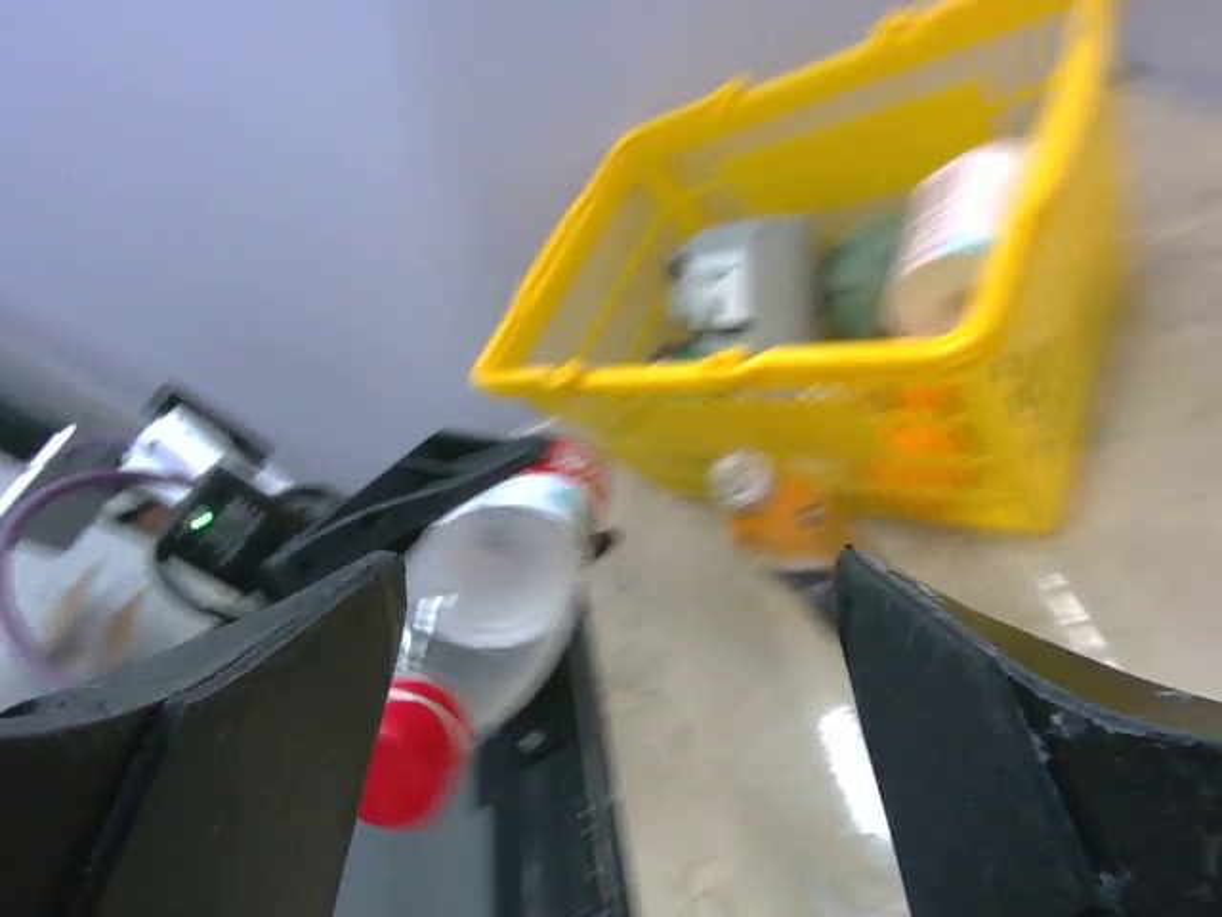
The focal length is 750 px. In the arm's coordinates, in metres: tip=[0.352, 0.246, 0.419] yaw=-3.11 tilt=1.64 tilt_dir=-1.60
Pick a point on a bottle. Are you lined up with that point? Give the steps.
Bottle: pixel (493, 583)
Going straight down, the gripper lands: below the image
Error right in the image ≈ -0.092 m
Error up in the image ≈ 0.064 m
Image right, in the arm's axes = (cos(yaw), sin(yaw)) = (cos(-3.11), sin(-3.11)) = (-1.000, -0.032)
Image up, in the arm's axes = (-sin(yaw), cos(yaw)) = (0.032, -1.000)
Move = error right * image right + error up * image up = -0.092 * (-1.000, -0.032) + 0.064 * (0.032, -1.000) = (0.094, -0.061) m
Target = tip + move = (0.352, 0.246) + (0.094, -0.061) = (0.446, 0.185) m
Distance to move = sqrt(0.094^2 + (-0.061)^2) = 0.112 m
Lined up (within 0.02 m)? 0.112 >= 0.02, so no
